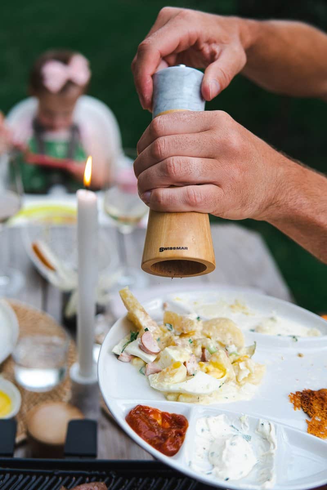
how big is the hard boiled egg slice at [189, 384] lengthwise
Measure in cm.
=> Measured along its longest side, the hard boiled egg slice at [189, 384] is about 6 centimetres.
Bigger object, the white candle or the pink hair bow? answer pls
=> Physically, out of the pink hair bow and the white candle, the larger is the white candle.
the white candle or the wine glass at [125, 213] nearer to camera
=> Of the wine glass at [125, 213] and the white candle, the one nearer the lens is the white candle.
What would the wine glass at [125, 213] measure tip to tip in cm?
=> The overall length of the wine glass at [125, 213] works out to 20 centimetres.
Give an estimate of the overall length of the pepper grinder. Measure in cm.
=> The estimated length of the pepper grinder is 18 centimetres.
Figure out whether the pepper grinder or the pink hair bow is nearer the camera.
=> Looking at the pink hair bow and the pepper grinder, what sits nearer the lens is the pepper grinder.
